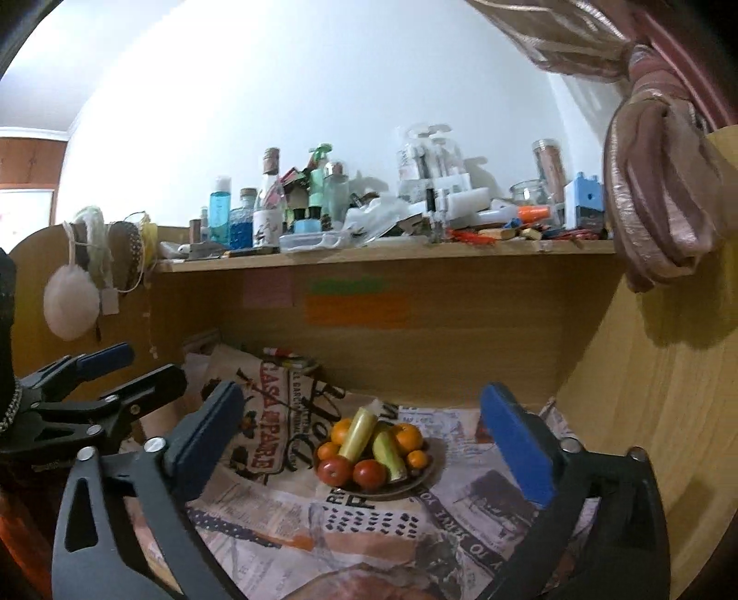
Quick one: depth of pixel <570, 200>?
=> 303 millimeters
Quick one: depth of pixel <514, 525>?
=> 236 millimeters
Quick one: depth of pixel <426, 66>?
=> 444 millimeters
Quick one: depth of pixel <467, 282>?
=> 491 millimeters
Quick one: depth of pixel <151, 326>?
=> 448 millimeters
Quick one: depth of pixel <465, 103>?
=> 443 millimeters
